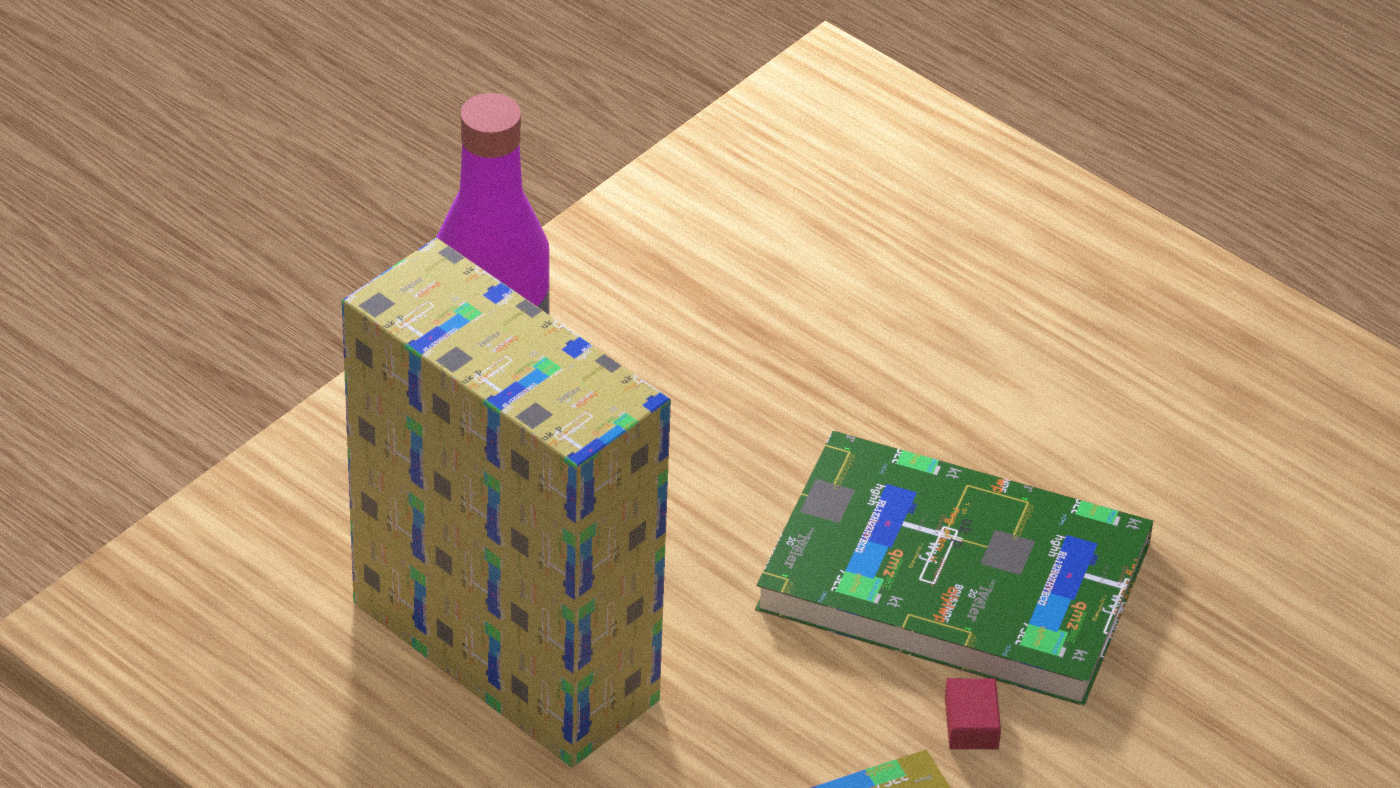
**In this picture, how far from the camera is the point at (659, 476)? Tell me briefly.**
Roughly 6.6 ft.

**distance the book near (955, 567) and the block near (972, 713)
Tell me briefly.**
About 0.3 ft, straight-line.

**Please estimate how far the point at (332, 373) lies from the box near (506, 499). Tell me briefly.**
The distance is about 4.7 ft.

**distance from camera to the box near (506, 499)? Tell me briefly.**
Somewhere near 6.6 ft.

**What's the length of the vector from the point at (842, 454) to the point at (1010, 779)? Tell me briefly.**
That's roughly 0.7 ft.

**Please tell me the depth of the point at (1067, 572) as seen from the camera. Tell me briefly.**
Around 7.2 ft.

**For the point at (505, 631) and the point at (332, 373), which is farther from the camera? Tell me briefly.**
The point at (332, 373) lies farther out.

